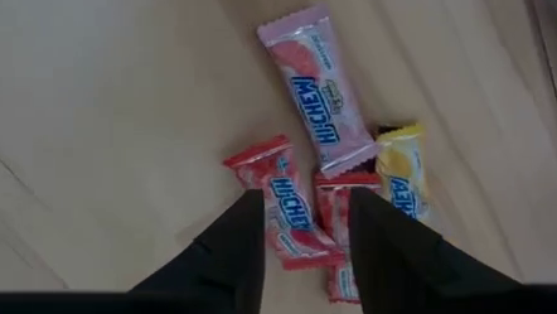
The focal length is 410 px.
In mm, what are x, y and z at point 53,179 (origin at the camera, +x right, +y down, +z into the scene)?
(-84, 9, 148)

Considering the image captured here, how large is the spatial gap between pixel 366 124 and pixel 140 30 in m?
0.09

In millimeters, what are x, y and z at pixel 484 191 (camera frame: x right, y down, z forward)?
(90, 15, 186)

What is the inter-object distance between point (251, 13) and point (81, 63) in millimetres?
63

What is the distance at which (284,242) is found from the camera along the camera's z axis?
0.542 ft

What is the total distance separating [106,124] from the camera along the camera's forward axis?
0.479 feet

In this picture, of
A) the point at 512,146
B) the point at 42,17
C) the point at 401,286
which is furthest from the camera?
the point at 512,146

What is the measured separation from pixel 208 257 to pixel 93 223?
0.11m

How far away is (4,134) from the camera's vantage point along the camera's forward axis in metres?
0.14

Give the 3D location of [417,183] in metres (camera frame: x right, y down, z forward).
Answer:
(0.054, 0.010, 0.164)

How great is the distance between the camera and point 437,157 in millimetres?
176

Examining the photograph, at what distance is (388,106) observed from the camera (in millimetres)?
165

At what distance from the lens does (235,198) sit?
16.4 cm

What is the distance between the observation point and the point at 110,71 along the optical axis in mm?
141

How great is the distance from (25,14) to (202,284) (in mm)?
121

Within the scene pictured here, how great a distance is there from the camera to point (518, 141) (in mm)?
181

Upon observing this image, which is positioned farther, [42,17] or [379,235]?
[42,17]

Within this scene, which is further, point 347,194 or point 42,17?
point 347,194

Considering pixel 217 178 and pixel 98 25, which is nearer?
pixel 98 25

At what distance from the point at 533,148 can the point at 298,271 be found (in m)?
0.12

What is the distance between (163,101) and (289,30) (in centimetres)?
5.2

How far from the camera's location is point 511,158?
18.3 cm

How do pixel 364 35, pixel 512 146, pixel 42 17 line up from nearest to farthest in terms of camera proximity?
pixel 42 17 < pixel 364 35 < pixel 512 146
